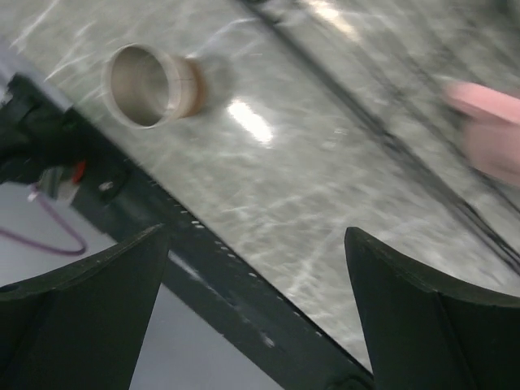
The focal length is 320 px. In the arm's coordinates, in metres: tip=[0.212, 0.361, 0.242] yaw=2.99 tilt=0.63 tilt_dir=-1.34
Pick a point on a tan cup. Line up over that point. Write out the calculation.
Tan cup: at (154, 87)
Spot straight below the gripper: (316, 153)
Error right in the image: about -0.195 m
Error up in the image: about 0.073 m
Image right, in the arm's axes = (cos(yaw), sin(yaw)) = (cos(2.99), sin(2.99)) = (-0.989, 0.151)
Image up, in the arm's axes = (-sin(yaw), cos(yaw)) = (-0.151, -0.989)
Move = error right * image right + error up * image up = -0.195 * (-0.989, 0.151) + 0.073 * (-0.151, -0.989) = (0.182, -0.102) m
Goal = tip + move = (0.212, 0.361) + (0.182, -0.102) = (0.394, 0.259) m
Distance to move = sqrt(0.182^2 + (-0.102)^2) = 0.209 m
Lined up to begin with (within 0.02 m)? 0.209 >= 0.02, so no
